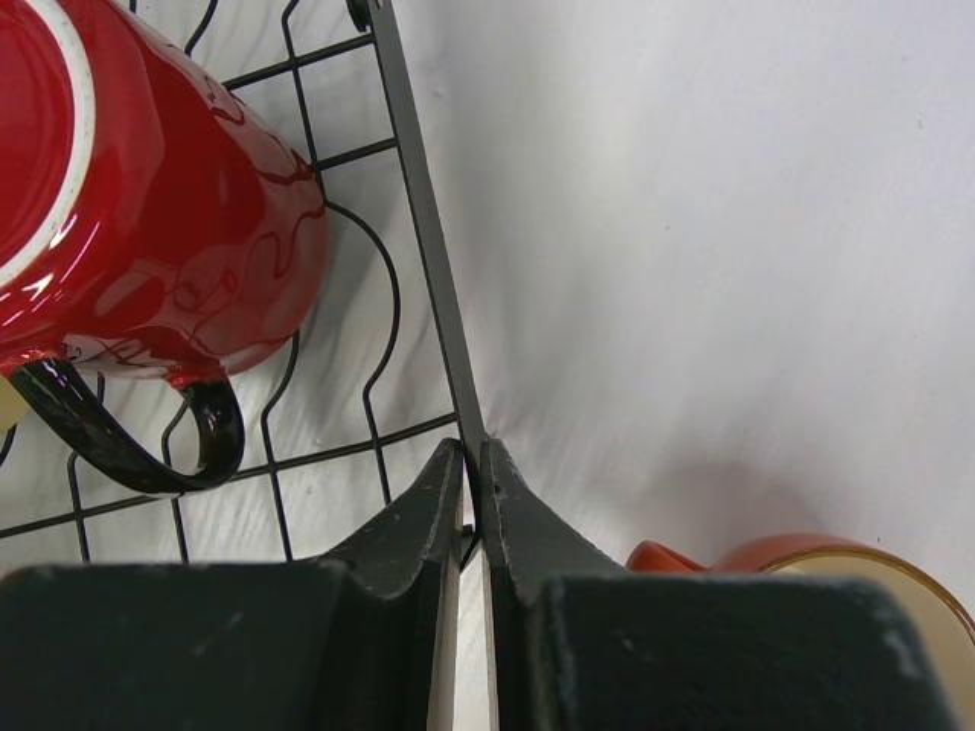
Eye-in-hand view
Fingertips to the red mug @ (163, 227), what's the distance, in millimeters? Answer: About 84 mm
